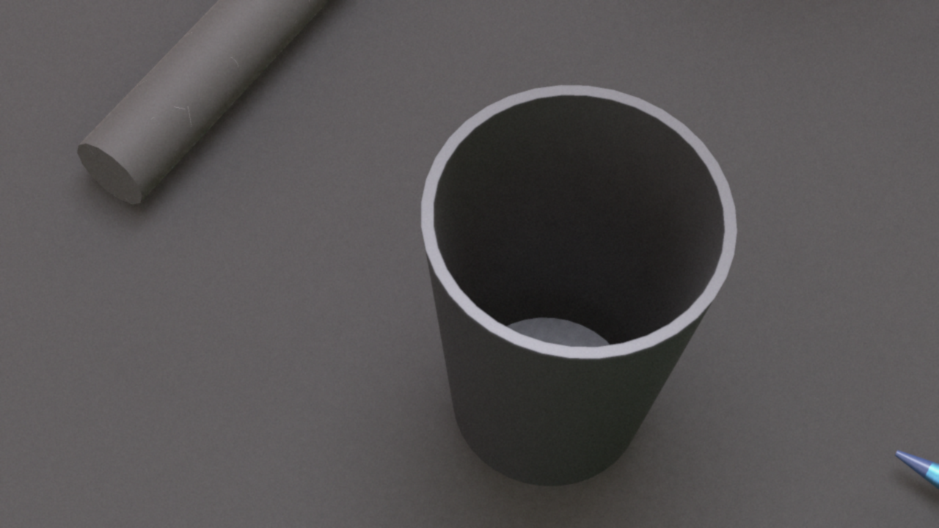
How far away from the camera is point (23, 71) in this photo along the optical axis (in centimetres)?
67.5

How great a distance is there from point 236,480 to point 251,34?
0.458 feet

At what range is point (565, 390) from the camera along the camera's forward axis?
21.21 inches

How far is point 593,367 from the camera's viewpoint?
1.717 feet

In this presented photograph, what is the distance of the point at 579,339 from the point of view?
0.63 meters

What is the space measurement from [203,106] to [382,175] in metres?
0.06

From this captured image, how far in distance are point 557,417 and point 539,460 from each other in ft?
0.12

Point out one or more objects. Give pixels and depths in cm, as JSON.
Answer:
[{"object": "cup", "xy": [571, 268], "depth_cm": 61.5}]

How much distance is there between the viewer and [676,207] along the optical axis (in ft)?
1.86

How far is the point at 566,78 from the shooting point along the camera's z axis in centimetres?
68.3

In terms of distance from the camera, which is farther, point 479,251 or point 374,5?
point 374,5

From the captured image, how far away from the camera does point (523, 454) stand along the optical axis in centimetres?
59.1

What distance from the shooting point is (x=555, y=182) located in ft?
1.91

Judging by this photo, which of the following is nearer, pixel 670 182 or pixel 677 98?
pixel 670 182

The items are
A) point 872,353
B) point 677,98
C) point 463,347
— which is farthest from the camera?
point 677,98

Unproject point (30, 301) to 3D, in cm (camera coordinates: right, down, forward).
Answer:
(-13.0, 1.1, 63.6)

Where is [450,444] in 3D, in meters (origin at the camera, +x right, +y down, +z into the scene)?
(-0.006, 0.052, 0.619)

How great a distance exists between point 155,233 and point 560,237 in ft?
0.42
